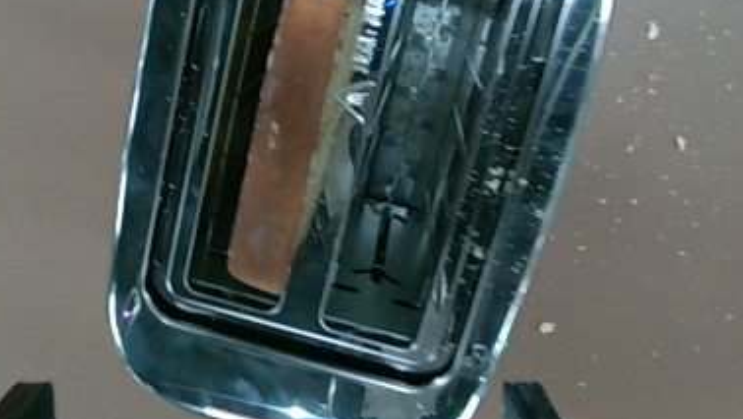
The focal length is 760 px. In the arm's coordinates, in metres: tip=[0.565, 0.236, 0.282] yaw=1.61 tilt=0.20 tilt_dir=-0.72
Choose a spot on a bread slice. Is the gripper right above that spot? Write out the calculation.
Bread slice: at (319, 22)
Spot straight below the gripper: (342, 215)
Offset right in the picture ≈ -0.002 m
Offset up in the picture ≈ 0.072 m
Picture right, in the arm's axes = (cos(yaw), sin(yaw)) = (cos(1.61), sin(1.61)) = (-0.039, 0.999)
Picture up, in the arm's axes = (-sin(yaw), cos(yaw)) = (-0.999, -0.039)
Move = offset right × picture right + offset up × picture up = -0.002 × (-0.039, 0.999) + 0.072 × (-0.999, -0.039) = (-0.072, -0.005) m
Goal = tip + move = (0.565, 0.236) + (-0.072, -0.005) = (0.493, 0.231) m
Length of the move = √((-0.072)² + (-0.005)²) = 0.072 m
Lined up (within 0.02 m)? 0.072 ≥ 0.02, so no
